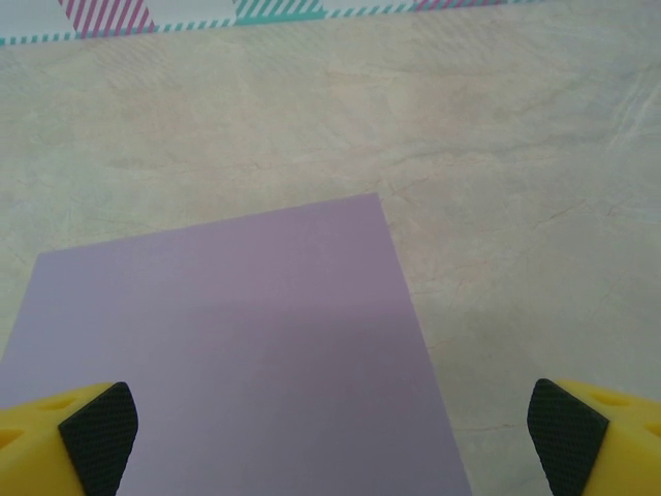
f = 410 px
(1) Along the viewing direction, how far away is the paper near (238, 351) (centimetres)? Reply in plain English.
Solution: In camera coordinates, the paper near (238, 351) has a depth of 18.3 centimetres.
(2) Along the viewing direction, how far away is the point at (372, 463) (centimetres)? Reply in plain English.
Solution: In camera coordinates, the point at (372, 463) has a depth of 15.1 centimetres.
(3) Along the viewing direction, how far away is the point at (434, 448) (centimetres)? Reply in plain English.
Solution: In camera coordinates, the point at (434, 448) has a depth of 15.2 centimetres.
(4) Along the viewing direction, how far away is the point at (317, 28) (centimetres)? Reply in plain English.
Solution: In camera coordinates, the point at (317, 28) has a depth of 34.7 centimetres.
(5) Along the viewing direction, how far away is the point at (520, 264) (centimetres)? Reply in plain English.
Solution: In camera coordinates, the point at (520, 264) has a depth of 19.4 centimetres.
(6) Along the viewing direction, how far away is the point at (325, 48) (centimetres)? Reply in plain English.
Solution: In camera coordinates, the point at (325, 48) has a depth of 32.5 centimetres.
